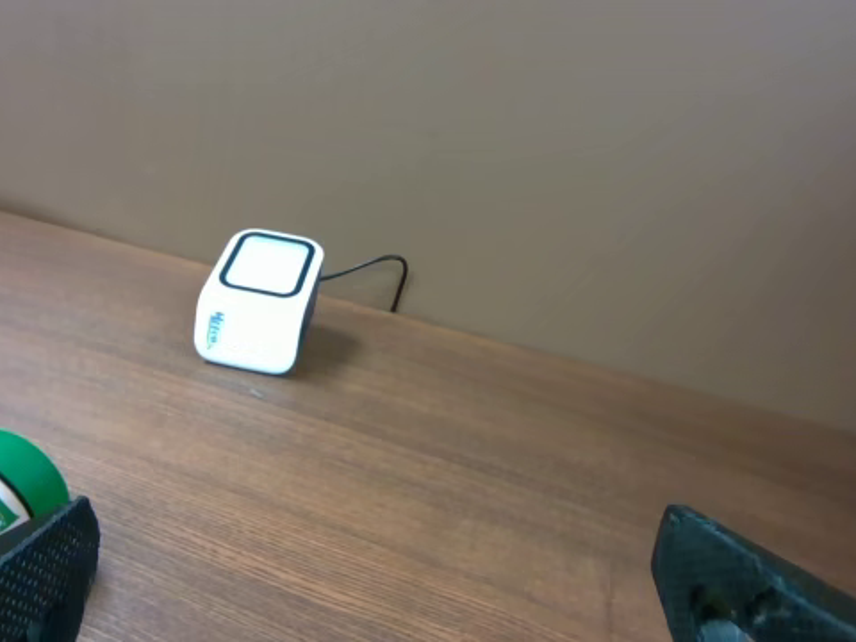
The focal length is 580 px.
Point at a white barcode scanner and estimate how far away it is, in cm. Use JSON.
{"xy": [261, 288], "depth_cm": 49.6}
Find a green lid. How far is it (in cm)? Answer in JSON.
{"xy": [2, 452], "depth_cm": 27.3}
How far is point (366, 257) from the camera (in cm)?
64.6
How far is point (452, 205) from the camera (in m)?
0.598
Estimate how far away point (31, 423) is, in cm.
39.2
